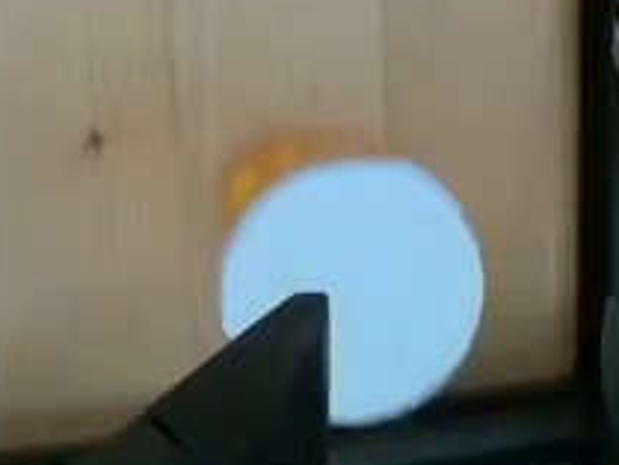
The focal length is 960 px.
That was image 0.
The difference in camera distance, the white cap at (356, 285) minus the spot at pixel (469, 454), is -71 millimetres.
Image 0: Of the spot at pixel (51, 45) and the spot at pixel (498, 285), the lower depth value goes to the spot at pixel (51, 45).
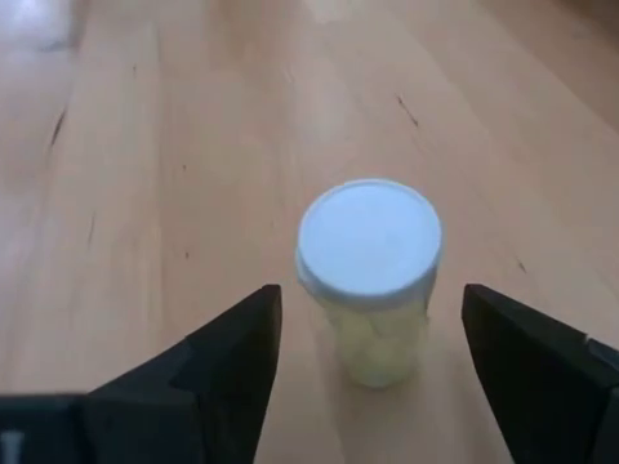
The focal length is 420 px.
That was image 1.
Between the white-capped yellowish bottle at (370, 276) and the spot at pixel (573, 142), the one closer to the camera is the white-capped yellowish bottle at (370, 276).
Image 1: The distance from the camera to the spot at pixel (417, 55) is 208 millimetres.
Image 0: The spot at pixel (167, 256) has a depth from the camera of 223 millimetres.
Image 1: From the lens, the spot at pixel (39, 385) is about 134 millimetres away.
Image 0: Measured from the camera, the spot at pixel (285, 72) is 218 millimetres away.
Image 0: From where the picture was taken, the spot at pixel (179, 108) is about 216 millimetres away.
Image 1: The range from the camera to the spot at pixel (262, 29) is 249 millimetres.
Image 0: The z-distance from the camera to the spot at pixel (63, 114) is 212 millimetres.
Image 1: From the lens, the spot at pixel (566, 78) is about 179 millimetres away.
